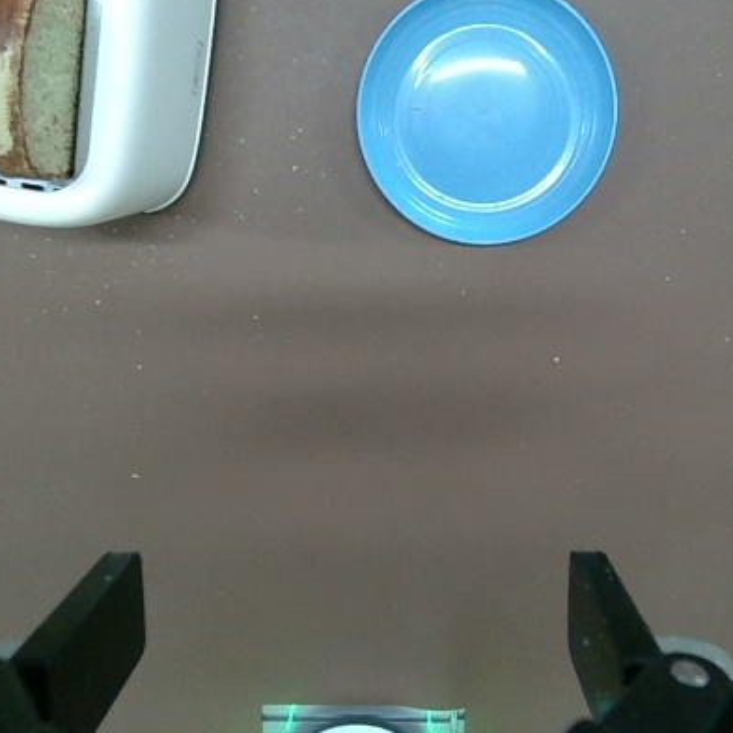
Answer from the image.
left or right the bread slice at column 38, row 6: left
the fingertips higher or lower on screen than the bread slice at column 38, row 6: lower
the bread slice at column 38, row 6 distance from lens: 344 mm
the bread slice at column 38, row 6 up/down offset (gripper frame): 184 mm up
